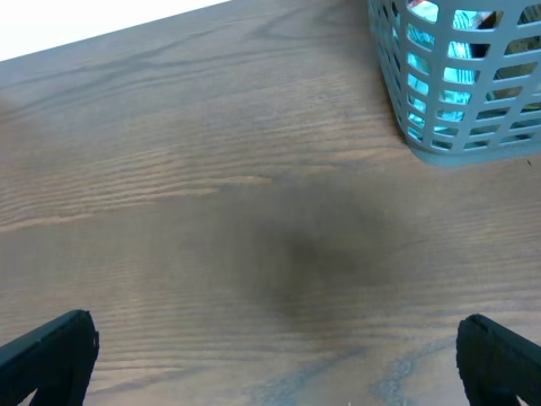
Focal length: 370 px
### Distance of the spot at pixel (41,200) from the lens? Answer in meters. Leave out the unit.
0.471

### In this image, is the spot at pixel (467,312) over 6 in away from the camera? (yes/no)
yes

